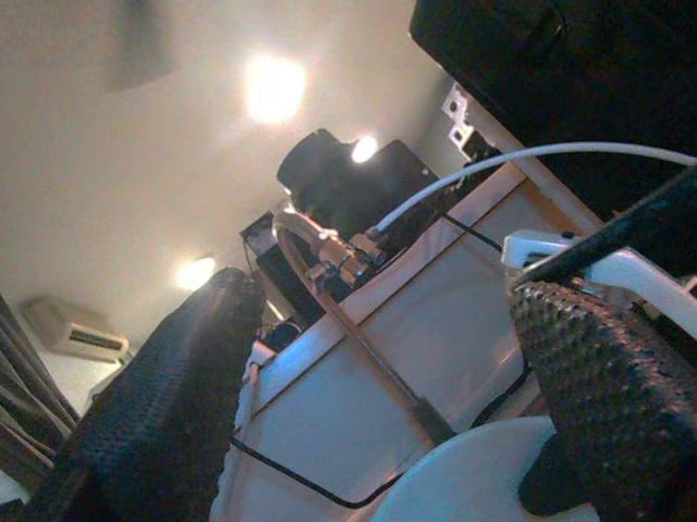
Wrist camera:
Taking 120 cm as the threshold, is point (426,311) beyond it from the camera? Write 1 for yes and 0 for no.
0
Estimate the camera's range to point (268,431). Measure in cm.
Around 52.7 cm
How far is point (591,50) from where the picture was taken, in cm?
Around 41.2 cm
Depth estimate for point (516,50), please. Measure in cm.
Around 47.2 cm
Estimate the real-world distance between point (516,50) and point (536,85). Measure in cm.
Around 4.3 cm
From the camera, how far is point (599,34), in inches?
Around 15.7 in
